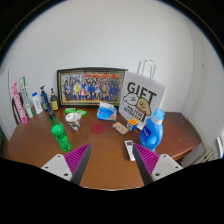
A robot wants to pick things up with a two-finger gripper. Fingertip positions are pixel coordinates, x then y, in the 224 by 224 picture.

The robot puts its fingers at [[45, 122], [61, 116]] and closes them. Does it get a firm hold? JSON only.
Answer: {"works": true}

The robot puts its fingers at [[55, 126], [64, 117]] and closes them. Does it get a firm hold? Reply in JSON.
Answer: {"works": false, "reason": "misses"}

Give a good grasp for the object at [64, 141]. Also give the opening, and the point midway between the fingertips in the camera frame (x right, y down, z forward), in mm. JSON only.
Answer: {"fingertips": [[48, 122], [58, 116]], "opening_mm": 50, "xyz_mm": [-230, 30, 287]}

